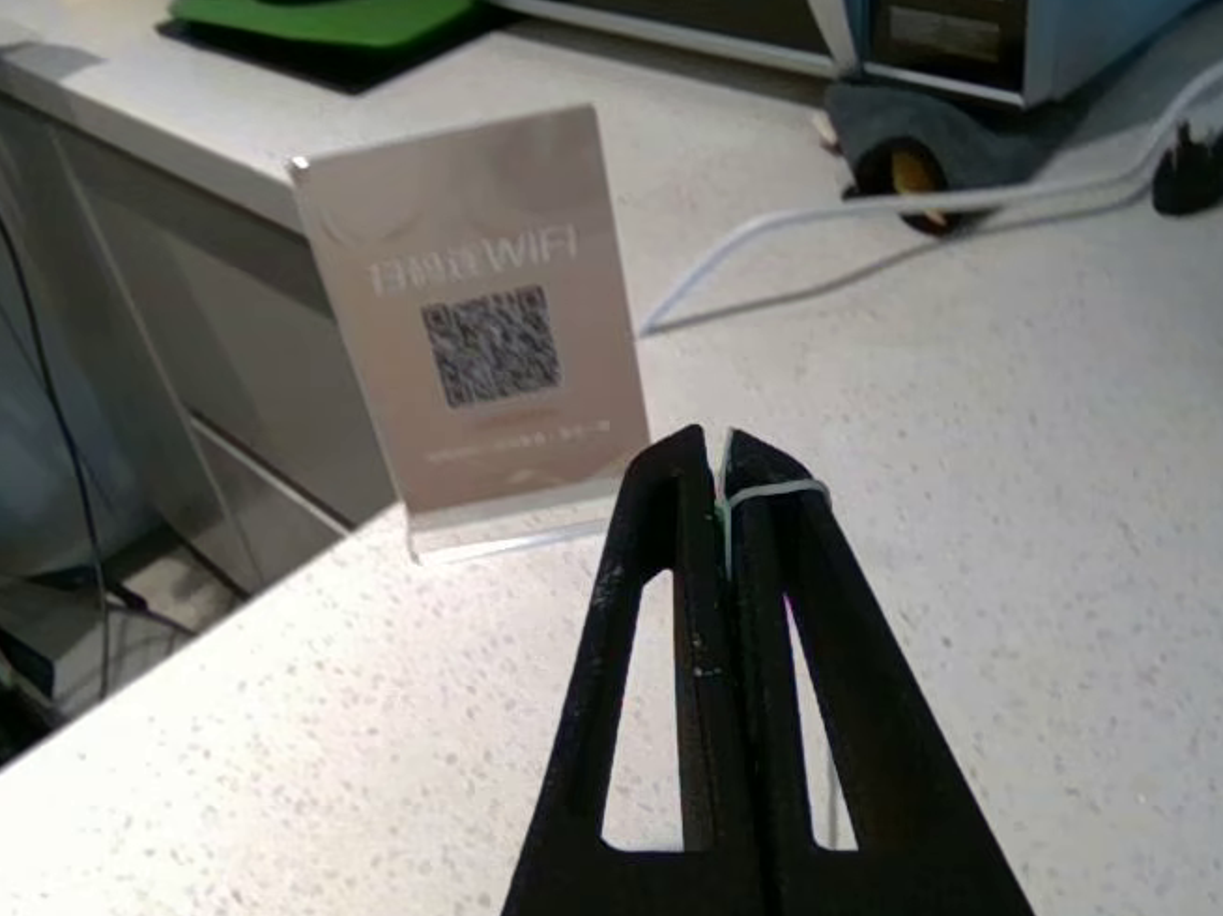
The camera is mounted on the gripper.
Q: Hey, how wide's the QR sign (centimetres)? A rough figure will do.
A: 4 cm
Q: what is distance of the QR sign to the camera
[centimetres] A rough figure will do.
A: 41 cm
